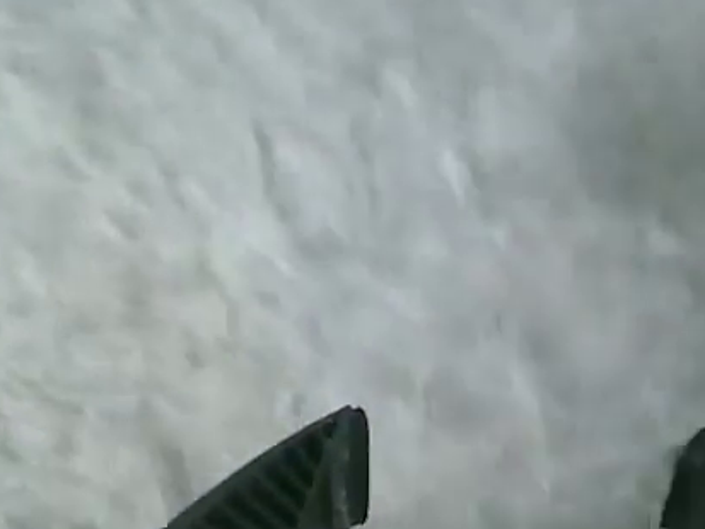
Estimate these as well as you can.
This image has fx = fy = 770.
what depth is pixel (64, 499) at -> Somewhere near 22.6 cm.
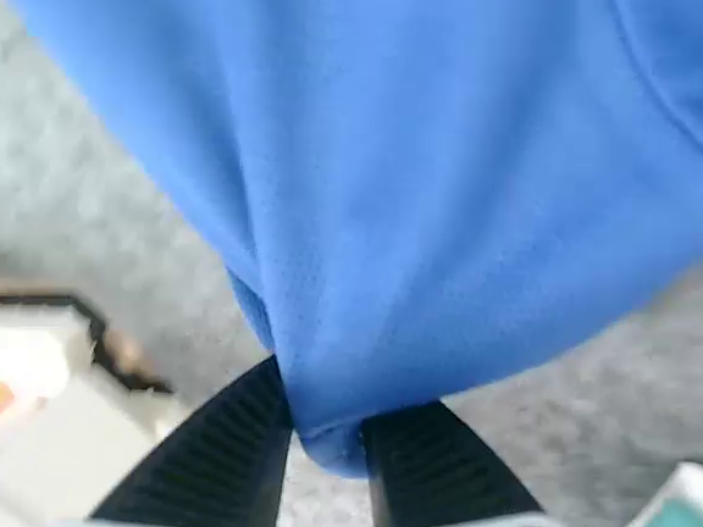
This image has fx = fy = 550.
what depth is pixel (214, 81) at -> Somewhere near 12.1 cm.
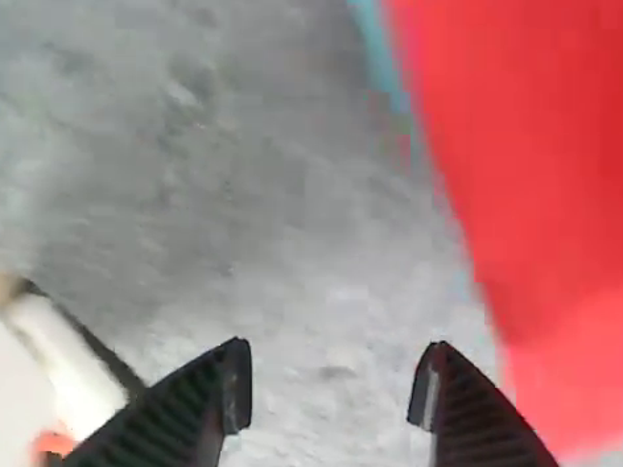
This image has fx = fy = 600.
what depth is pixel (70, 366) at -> Somewhere near 21.8 cm.
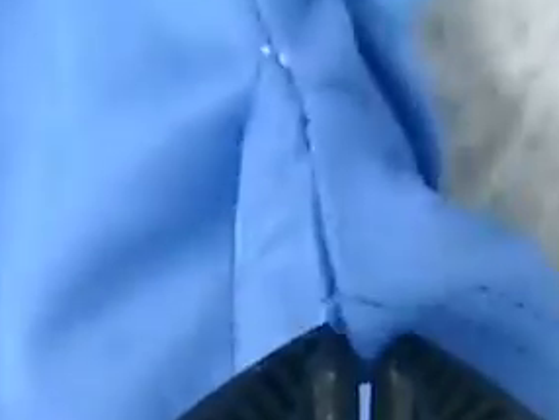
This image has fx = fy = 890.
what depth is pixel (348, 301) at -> Somewhere near 13.2 cm.
